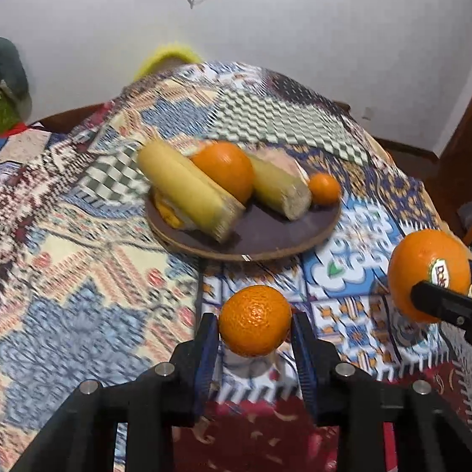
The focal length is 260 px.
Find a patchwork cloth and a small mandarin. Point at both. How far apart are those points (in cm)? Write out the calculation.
Patchwork cloth: at (57, 304), depth ≈ 15.4 cm
Small mandarin: at (255, 320), depth ≈ 10.8 cm
Gap in the image plane ≈ 15.2 cm
Depth gap = 15.4 - 10.8 = 4.6 cm
Distance = sqrt(gap in the image plane^2 + depth gap^2) = sqrt(15.2^2 + 4.6^2) = 15.9 cm
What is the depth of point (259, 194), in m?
0.24
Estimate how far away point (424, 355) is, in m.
0.17
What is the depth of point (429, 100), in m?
1.35
